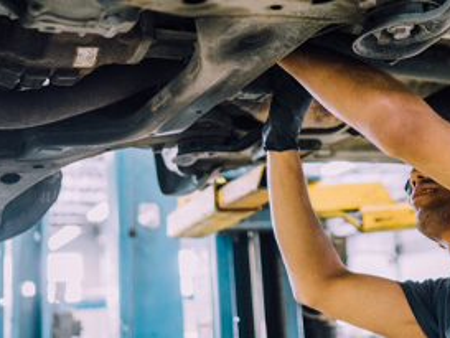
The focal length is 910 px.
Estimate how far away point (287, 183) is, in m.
1.803
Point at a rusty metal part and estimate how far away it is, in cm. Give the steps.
Position in the image: (193, 83)
Endpoints: (25, 159), (318, 20)
Span in the image = √((318 - 25)² + (159 - 20)²) = 324 px
Physical span ≈ 51.7 cm
Distance from the camera = focal length × physical span / span in the image = 910 × 51.7 / 324 = 145.2 cm
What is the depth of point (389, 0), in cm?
133.7
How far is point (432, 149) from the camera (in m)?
1.386
